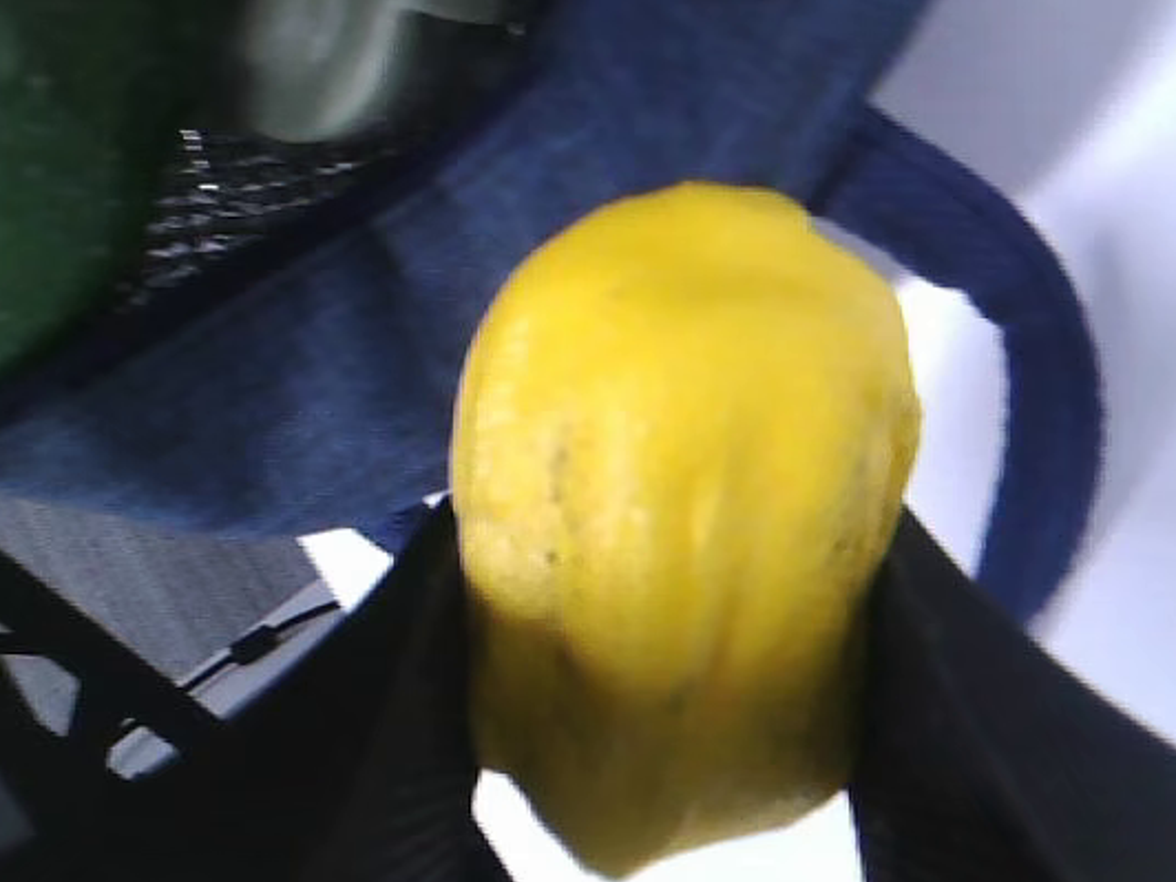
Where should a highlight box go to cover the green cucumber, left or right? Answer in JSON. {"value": "left"}
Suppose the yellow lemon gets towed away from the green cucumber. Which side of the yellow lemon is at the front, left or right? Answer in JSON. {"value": "right"}
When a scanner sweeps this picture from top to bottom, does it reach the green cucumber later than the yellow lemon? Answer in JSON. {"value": "no"}
